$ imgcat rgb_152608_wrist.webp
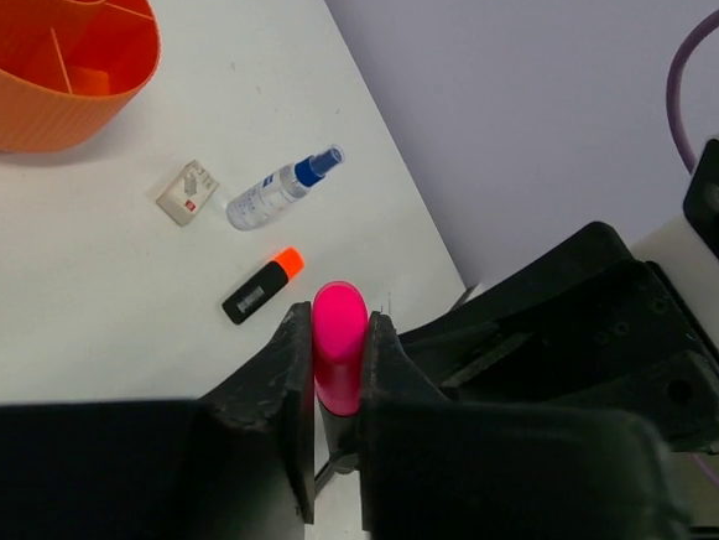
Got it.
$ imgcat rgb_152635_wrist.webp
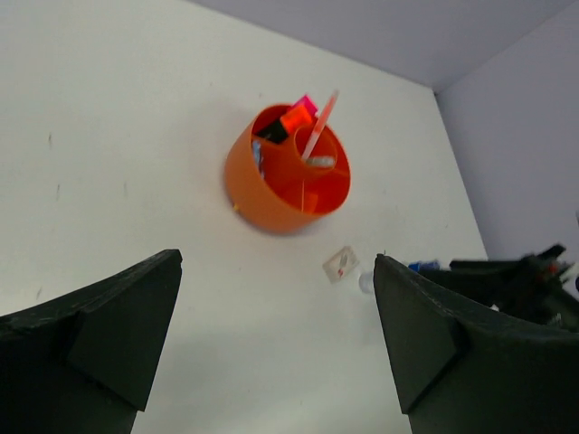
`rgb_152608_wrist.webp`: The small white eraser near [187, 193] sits 41 cm from the camera.
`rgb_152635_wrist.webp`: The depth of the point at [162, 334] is 13 cm.
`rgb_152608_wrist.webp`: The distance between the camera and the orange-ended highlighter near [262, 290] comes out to 44 cm.
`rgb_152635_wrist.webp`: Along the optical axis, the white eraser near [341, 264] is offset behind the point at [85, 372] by 43 cm.
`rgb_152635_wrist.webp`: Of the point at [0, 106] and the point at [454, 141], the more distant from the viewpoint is the point at [454, 141].
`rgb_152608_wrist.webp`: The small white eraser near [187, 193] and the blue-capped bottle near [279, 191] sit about 8 cm from each other.
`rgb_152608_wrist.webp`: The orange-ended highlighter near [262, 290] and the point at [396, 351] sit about 35 cm from each other.
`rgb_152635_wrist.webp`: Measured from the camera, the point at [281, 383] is 42 cm away.
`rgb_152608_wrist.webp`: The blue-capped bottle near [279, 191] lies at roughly 42 cm from the camera.
